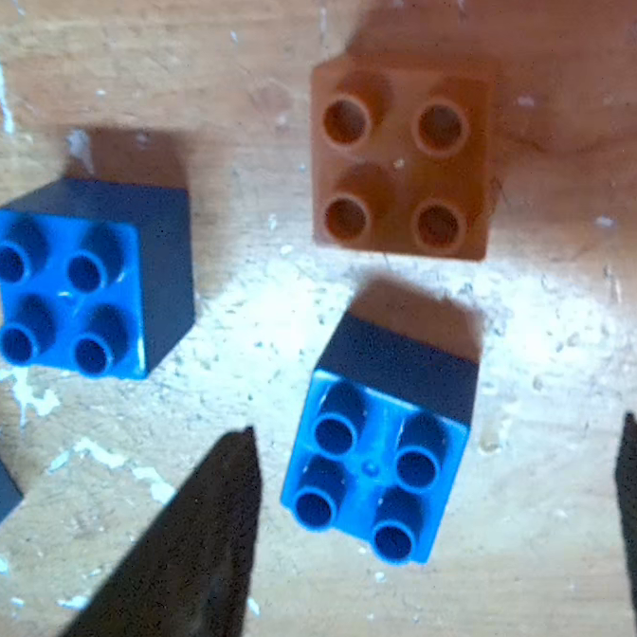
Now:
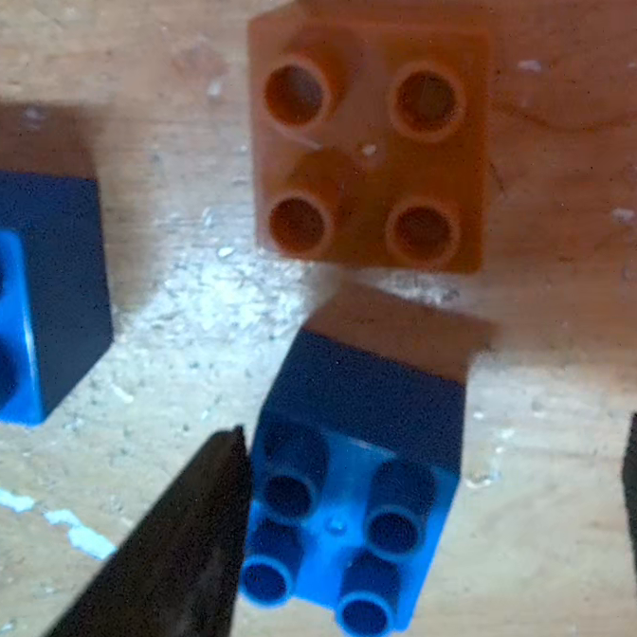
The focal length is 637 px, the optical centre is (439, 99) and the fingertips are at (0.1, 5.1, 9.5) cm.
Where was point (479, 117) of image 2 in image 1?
[481, 140]
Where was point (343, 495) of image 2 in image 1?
[377, 441]
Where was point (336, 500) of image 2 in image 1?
[372, 446]
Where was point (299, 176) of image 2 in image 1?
[346, 183]
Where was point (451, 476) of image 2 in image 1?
[464, 429]
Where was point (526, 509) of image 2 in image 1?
[530, 476]
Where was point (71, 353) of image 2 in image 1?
[163, 330]
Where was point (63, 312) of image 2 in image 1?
[158, 297]
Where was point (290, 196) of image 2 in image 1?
[340, 197]
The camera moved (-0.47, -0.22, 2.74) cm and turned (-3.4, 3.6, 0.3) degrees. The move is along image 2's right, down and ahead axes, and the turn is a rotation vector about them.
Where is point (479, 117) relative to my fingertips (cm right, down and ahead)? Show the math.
In image 1: (481, 140)
Lens distortion: small
Without the rotation = (481, 140) rotated by (3.4, -3.6, -0.3) degrees = (441, 102)
Disparity in x = 441 - 479 = -38 px
Pixels from centre = 441 - 439 = 2 px
Depth = (focal length * move right - pixels from centre * move ahead) / disparity = (637 * (-0.47) - 2 * 2.74) / (-38) = (-299.39 - 5.48) / (-38) = -304.87 / (-38) = 8.0 cm
Right of the camera = (x - centre x) * depth / focal length = (479 - 439) * 8.0 / 637 = 0.5 cm
Down from the camera = (y - centre y) * depth / focal length = (117 - 99) * 8.0 / 637 = 0.2 cm
Offset = (right, down, depth) - fingertips = (0.5, 0.2, 8.0) - (0.1, 5.1, 9.5) = (0.4, -4.9, -1.5) cm
Between the fingers? no
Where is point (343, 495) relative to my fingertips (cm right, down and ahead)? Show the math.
In image 1: (377, 441)
Lens distortion: small
Without the rotation = (377, 441) rotated by (3.4, -3.6, -0.3) degrees = (340, 397)
Disparity in y = 397 - 495 = -98 px
Pixels from centre = 397 - 99 = 298 px
Depth = (focal length * move down - pixels from centre * move ahead) / disparity = (637 * (-0.22) - 298 * 2.74) / (-98) = (-140.14 - 816.52) / (-98) = -956.66 / (-98) = 9.8 cm
Right of the camera: about -1.5 cm
Down from the camera: about 5.7 cm
Offset = (right, down, depth) - fingertips = (-1.5, 5.7, 9.8) - (0.1, 5.1, 9.5) = (-1.6, 0.6, 0.3) cm
Between the fingers? yes
